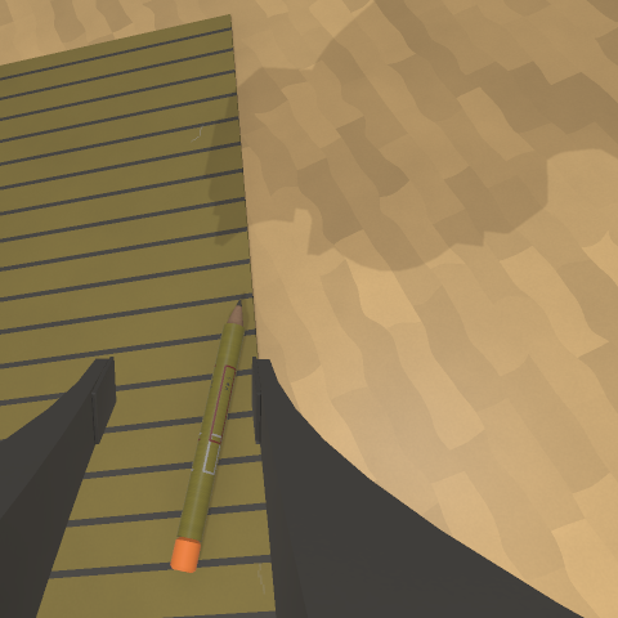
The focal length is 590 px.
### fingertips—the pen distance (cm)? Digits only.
5.7

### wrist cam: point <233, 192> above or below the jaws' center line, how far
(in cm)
3.3 up

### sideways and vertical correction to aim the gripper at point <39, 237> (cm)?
7.2 left; 1.3 up

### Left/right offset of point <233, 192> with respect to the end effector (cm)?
1.4 right

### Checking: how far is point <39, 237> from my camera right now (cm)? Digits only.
26.1

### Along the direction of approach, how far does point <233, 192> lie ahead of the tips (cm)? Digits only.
12.0

